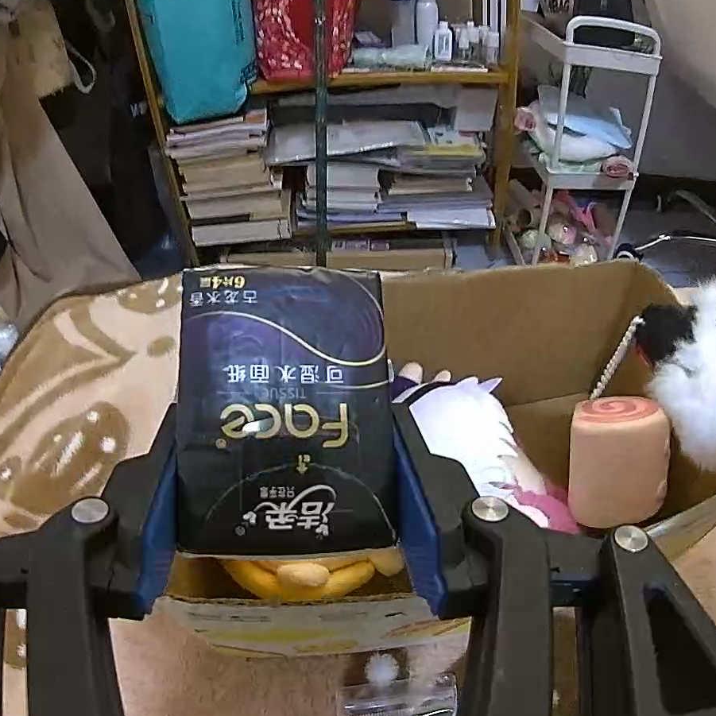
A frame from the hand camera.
- Pretend the robot grabs the cardboard box near (544, 330) and brings it to the dark packet. Does the gripper carry it left or right in the frame? Format: JSON
- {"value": "left"}
- The dark packet is the goal; which way does the cardboard box near (544, 330) move relative to the camera: farther or closer? Format: JSON
- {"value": "closer"}
- In terms of width, is the dark packet smaller than 30 millimeters? Format: JSON
- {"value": false}
